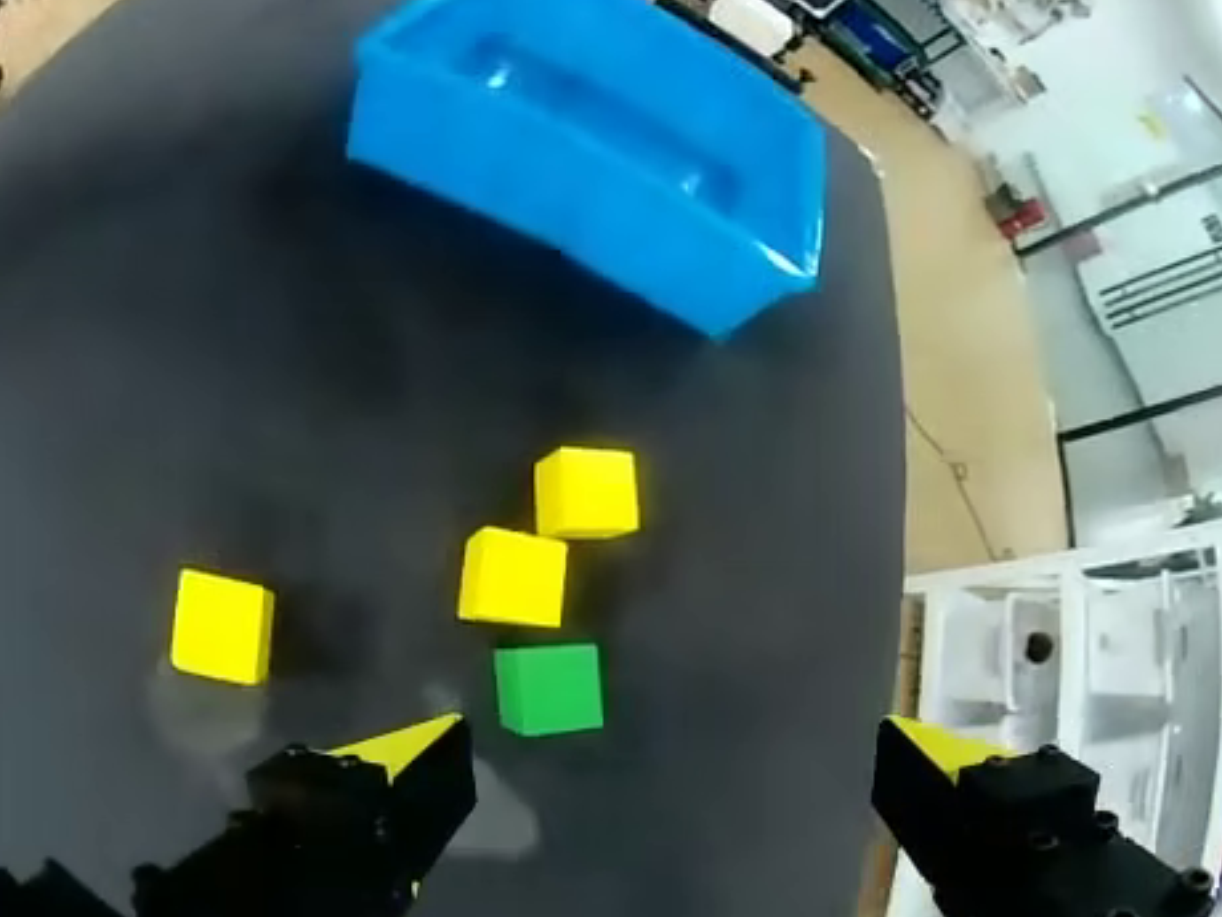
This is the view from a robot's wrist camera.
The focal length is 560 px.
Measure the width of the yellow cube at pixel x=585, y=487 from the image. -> around 3.7 cm
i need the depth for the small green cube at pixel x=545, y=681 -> around 17.8 cm
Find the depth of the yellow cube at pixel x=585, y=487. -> around 19.7 cm
